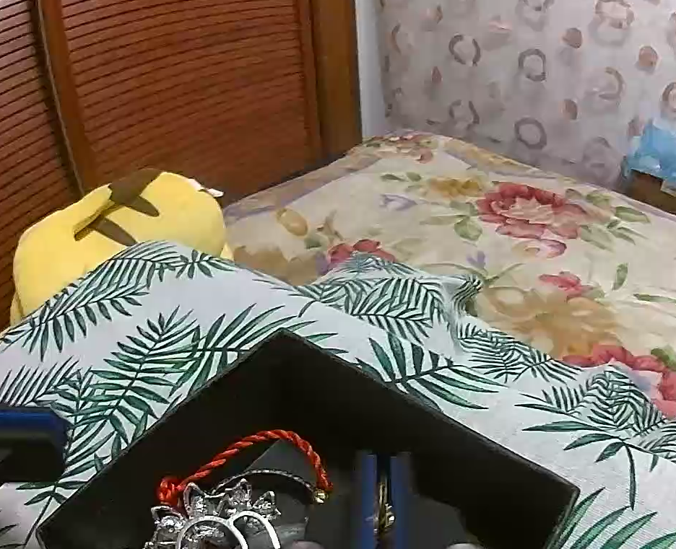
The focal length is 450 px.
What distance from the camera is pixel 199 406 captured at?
0.154 m

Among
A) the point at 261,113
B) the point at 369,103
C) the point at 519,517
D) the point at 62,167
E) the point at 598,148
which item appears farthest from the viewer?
the point at 369,103

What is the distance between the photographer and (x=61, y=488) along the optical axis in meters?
0.184

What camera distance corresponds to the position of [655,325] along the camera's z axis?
61.7 cm

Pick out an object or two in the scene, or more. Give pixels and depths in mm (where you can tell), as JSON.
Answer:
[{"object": "floral bedspread", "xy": [566, 246], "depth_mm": 849}, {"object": "yellow plush toy", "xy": [118, 224], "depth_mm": 637}, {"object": "red cord bracelet", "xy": [220, 461]}, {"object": "wooden slatted door", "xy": [60, 50], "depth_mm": 654}, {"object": "black jewelry box", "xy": [312, 375], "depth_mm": 166}]

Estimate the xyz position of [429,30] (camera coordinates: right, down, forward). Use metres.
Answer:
(0.386, -1.164, 1.835)

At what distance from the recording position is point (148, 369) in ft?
0.830

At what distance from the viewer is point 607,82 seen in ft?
4.802

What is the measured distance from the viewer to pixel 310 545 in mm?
73

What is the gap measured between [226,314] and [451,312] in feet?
1.318

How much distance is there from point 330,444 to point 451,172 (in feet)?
3.616

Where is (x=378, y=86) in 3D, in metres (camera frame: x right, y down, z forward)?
(0.183, -0.983, 2.154)

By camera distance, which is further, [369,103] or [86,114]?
[369,103]

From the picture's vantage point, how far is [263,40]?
1.047 m

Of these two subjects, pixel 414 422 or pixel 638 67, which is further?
pixel 638 67

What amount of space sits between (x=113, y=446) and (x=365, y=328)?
157 mm

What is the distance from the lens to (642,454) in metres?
0.154

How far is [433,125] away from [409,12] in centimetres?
59.6
